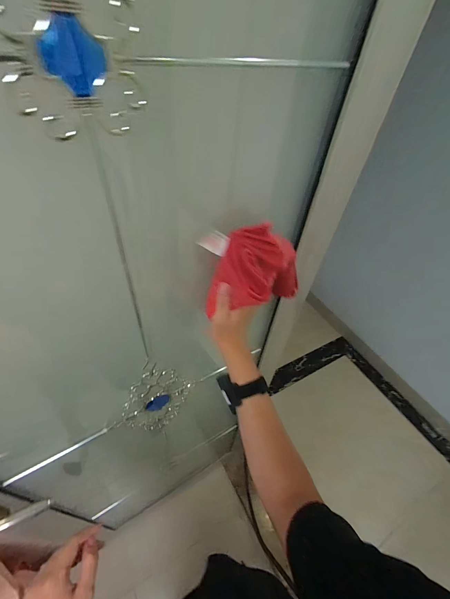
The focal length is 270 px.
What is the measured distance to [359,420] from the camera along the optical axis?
1.772m

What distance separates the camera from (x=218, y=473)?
1339 mm

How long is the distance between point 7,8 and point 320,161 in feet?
1.102

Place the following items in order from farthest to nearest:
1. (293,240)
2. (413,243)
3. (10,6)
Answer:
(293,240) > (413,243) > (10,6)

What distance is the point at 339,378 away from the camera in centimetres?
192.8

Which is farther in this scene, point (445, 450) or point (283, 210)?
point (445, 450)

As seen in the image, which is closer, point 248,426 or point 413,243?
point 413,243

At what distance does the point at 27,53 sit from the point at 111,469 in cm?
155.1

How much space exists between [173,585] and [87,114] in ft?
5.259

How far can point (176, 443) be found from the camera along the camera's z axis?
1.387 metres

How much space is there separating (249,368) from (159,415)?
0.989ft

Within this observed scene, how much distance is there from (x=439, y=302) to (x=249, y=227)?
0.234 metres

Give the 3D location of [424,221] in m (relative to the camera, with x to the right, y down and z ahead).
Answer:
(0.228, -0.089, 0.311)

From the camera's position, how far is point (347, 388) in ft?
6.116

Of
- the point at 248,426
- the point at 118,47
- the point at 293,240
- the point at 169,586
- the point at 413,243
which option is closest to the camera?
the point at 118,47

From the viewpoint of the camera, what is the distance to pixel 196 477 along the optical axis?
134.0 cm

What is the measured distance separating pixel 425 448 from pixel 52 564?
168.3 cm

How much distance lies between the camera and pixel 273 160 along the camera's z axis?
0.398 meters

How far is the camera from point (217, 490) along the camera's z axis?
51.79 inches

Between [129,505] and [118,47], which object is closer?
[118,47]

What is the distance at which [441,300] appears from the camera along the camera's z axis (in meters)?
0.301

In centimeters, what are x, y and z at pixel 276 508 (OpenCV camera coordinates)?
(7.1, 28.8, 37.6)

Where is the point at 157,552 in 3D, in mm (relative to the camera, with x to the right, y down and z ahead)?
(-286, 1075, 1159)
